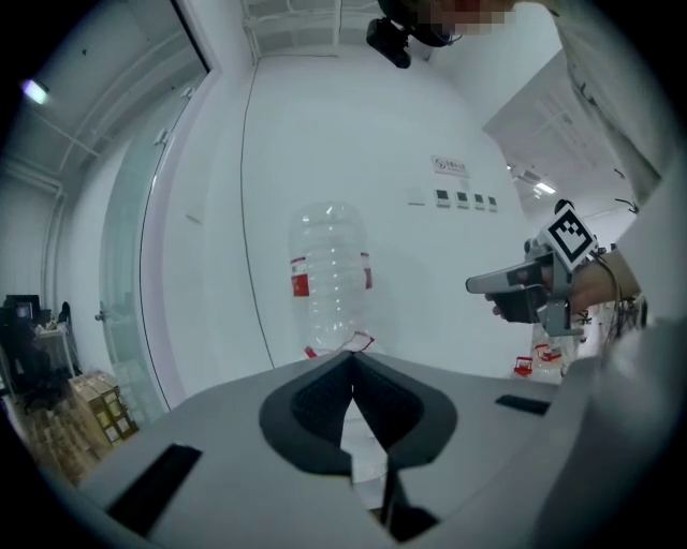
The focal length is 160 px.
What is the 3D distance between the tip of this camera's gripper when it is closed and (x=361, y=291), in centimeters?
31.2

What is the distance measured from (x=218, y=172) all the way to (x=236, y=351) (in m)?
0.871

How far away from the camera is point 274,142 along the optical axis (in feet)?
2.122

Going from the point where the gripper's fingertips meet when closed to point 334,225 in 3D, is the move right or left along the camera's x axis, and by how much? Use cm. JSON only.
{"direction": "left", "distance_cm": 3.9}

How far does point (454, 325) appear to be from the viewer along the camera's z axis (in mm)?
689

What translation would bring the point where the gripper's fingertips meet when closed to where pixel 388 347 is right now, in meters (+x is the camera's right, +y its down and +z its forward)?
(0.170, 0.264, 0.542)

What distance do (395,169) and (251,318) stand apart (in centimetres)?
94.7

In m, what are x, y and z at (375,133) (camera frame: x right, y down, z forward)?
(0.152, -0.755, 0.699)

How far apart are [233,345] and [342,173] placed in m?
0.914

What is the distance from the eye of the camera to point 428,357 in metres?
0.668

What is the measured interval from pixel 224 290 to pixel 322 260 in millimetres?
517

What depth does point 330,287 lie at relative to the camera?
392mm

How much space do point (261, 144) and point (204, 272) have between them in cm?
69.2

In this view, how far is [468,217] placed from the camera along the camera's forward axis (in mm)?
726

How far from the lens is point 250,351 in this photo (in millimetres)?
596

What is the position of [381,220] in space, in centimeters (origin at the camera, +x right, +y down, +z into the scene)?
(15.2, -23.6, 67.7)

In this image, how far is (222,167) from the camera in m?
0.614

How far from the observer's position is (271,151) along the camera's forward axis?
0.644 metres

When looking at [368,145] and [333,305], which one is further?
[368,145]

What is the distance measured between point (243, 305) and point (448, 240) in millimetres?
974

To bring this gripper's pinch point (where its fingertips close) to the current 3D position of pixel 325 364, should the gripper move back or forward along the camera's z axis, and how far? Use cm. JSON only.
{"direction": "back", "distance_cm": 1.9}

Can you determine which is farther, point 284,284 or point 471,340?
point 471,340

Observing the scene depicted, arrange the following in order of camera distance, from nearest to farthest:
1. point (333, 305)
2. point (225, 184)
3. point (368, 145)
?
point (333, 305) → point (225, 184) → point (368, 145)

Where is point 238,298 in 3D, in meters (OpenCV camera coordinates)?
(-0.451, 0.102, 0.604)

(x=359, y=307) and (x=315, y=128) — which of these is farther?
(x=315, y=128)

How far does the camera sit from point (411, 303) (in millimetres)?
672

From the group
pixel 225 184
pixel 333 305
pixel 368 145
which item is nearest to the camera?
pixel 333 305
